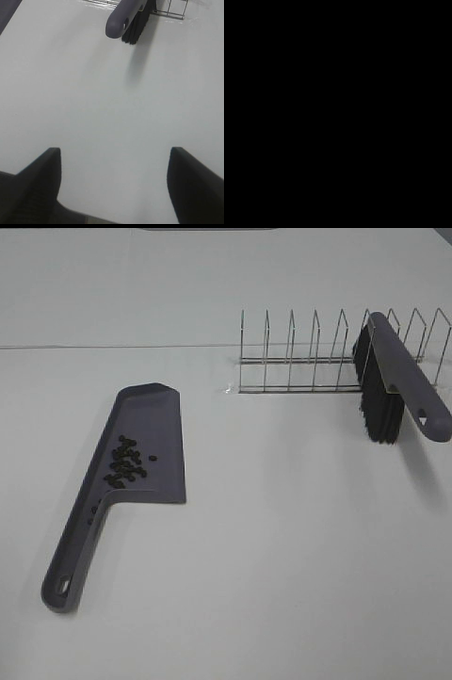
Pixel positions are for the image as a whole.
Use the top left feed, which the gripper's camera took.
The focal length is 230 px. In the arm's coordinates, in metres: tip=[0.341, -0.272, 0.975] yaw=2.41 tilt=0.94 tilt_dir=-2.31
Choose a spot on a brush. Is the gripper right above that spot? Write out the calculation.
Brush: pixel (126, 19)
Spot straight below the gripper: (109, 221)
Error right in the picture ≈ 0.021 m
Error up in the picture ≈ 0.241 m
Picture right, in the arm's axes = (cos(yaw), sin(yaw)) = (cos(2.41), sin(2.41)) = (-0.744, 0.668)
Picture up, in the arm's axes = (-sin(yaw), cos(yaw)) = (-0.668, -0.744)
Move = error right × picture right + error up × picture up = 0.021 × (-0.744, 0.668) + 0.241 × (-0.668, -0.744) = (-0.177, -0.165) m
New position = tip + move = (0.341, -0.272) + (-0.177, -0.165) = (0.164, -0.437) m
Length of the move = √((-0.177)² + (-0.165)²) = 0.242 m
Lined up (within 0.02 m)? 0.242 ≥ 0.02, so no
